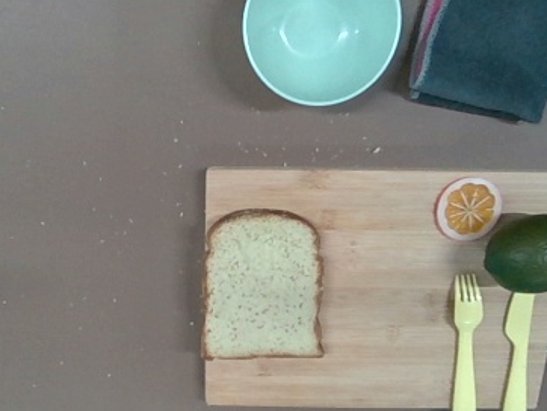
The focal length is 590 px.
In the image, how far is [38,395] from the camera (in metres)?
0.566

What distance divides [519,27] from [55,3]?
38.2 centimetres

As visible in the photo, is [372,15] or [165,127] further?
[165,127]

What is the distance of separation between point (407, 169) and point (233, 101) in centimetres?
16.5

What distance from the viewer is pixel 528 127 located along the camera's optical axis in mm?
544

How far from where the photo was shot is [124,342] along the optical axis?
1.838 feet

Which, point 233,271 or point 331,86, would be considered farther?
point 233,271

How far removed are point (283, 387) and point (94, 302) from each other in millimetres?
203

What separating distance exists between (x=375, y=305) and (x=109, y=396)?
0.919 ft

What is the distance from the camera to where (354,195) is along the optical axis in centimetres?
53.1

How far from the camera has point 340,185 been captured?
1.733 ft

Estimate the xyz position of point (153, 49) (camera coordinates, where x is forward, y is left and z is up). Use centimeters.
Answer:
(49.9, 10.3, 13.4)

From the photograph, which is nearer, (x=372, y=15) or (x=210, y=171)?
(x=372, y=15)

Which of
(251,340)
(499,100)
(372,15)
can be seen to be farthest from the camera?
(251,340)

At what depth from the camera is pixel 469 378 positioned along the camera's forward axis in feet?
1.896

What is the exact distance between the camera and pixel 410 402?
58.7cm

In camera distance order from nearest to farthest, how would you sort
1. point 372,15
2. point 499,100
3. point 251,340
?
1. point 372,15
2. point 499,100
3. point 251,340

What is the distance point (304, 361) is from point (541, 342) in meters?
0.224

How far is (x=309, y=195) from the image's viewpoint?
0.529 meters

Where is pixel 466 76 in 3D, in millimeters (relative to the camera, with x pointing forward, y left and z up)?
(506, -156, 105)

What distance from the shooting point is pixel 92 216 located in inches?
20.81

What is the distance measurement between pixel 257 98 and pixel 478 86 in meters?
0.181

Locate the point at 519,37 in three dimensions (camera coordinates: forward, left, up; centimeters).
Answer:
(50.7, -19.7, 13.6)
